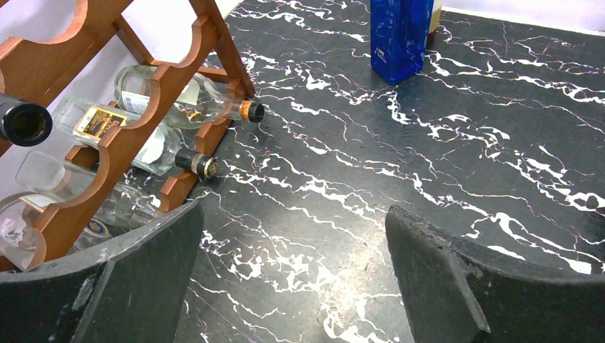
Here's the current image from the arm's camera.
<question>After img = np.flipud(img), which side of the wine bottle at <26, 126> is the blue bottle at <399, 17> on, right or left?
(1) right (2) left</question>
<answer>(1) right</answer>
<question>After the wrist spins the camera 360 degrees about its viewing axis, where does the wine bottle at <26, 126> appear, right or left?
(1) left (2) right</question>
<answer>(1) left</answer>
<question>If you set aside whichever of the blue bottle at <399, 17> and the wine bottle at <26, 126> is farther from the camera, is the blue bottle at <399, 17> what remains?
(1) yes (2) no</question>
<answer>(2) no</answer>
<question>To place a caption next to the blue bottle at <399, 17> inside the gap between the blue bottle at <399, 17> and the gripper, should it sit to the left or right of the blue bottle at <399, 17>?
(1) left (2) right</question>
<answer>(1) left</answer>
<question>In OpenGL-style texture coordinates with v = 0 at the bottom of the image, which has the smaller v, the wine bottle at <26, 126> or the blue bottle at <399, 17>?
(1) the blue bottle (2) the wine bottle</question>
<answer>(2) the wine bottle</answer>
